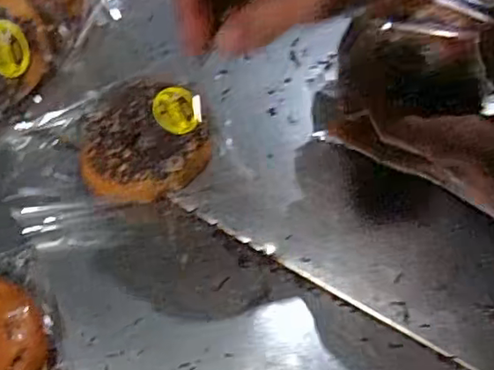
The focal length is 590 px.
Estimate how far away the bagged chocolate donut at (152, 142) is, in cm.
45.8
